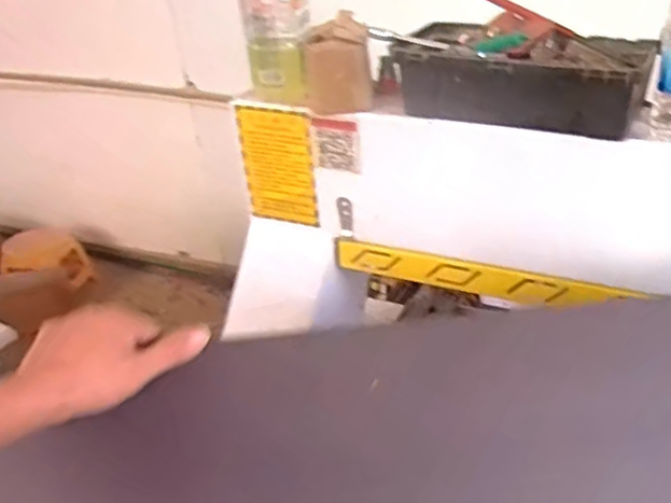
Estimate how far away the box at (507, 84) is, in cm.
84.4
